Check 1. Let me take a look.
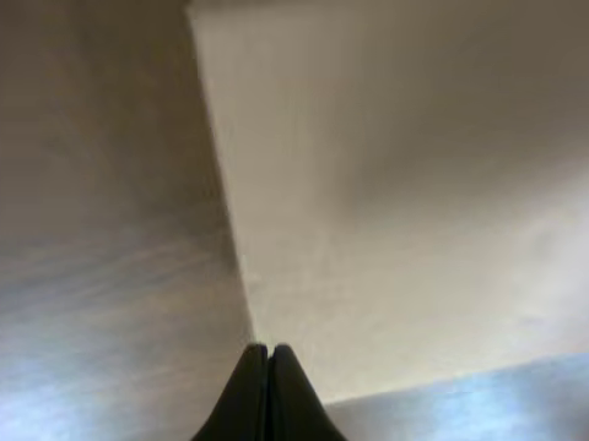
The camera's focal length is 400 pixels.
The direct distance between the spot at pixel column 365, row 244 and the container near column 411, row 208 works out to 0.02 m.
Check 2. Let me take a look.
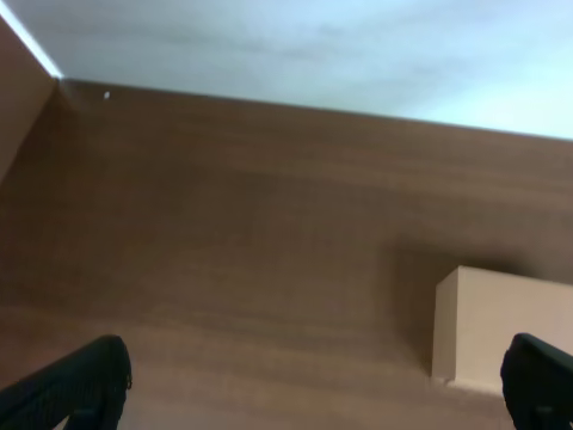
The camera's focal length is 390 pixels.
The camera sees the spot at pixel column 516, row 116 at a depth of 0.64 m.
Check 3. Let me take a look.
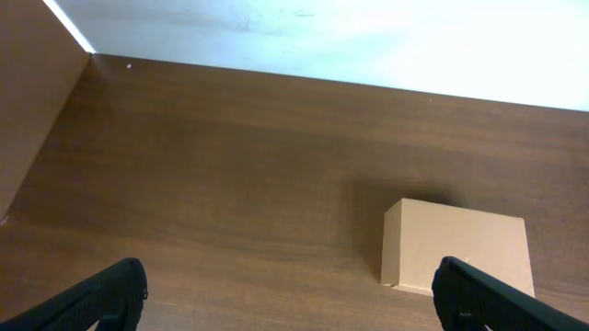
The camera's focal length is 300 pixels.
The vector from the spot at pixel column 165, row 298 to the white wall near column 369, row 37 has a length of 0.62 m.
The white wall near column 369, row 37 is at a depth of 0.59 m.
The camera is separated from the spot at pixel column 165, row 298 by 0.51 m.
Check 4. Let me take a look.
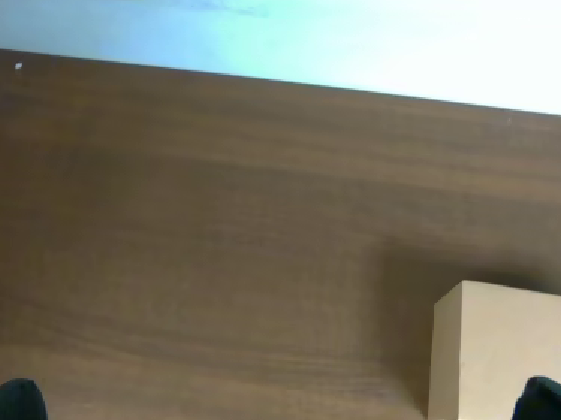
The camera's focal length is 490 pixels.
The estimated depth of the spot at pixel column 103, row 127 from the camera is 0.69 m.
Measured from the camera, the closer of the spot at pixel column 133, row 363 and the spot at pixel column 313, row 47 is the spot at pixel column 133, row 363.
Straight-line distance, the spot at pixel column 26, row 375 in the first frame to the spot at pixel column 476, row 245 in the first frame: 0.26 m.
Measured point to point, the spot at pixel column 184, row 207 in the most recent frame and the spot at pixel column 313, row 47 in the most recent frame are 0.28 m apart.
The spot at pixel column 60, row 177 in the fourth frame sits 0.66 m from the camera.
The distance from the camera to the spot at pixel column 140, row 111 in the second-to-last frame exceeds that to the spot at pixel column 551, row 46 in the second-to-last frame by 0.12 m.
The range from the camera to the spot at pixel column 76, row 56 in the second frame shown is 0.73 m.
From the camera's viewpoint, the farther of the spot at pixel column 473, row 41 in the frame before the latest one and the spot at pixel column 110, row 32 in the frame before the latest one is the spot at pixel column 110, row 32 in the frame before the latest one.
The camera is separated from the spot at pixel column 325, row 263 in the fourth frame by 0.60 m.
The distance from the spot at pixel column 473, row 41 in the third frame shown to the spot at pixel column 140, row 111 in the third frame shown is 0.71 m.
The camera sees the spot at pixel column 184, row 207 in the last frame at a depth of 0.63 m.
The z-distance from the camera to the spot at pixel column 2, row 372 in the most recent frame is 0.54 m.
